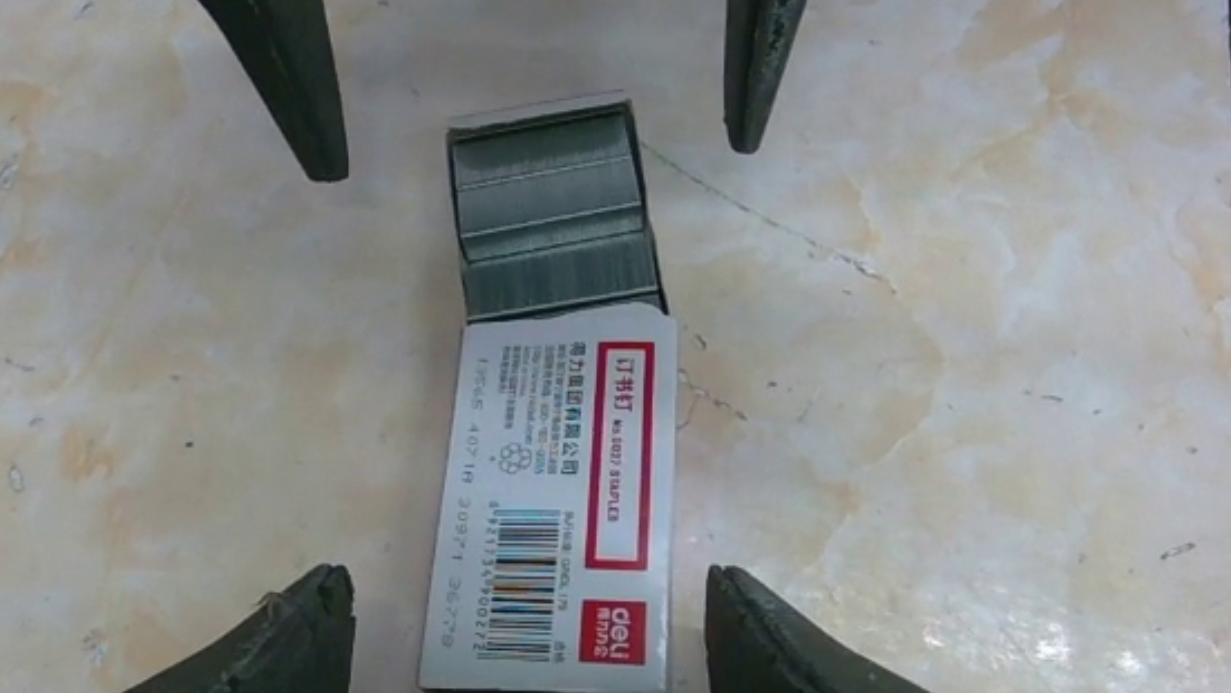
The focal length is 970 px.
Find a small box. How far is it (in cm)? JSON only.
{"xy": [546, 622], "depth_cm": 14.9}
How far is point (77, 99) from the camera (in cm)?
24.0
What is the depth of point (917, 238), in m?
0.186
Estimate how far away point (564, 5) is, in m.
0.228
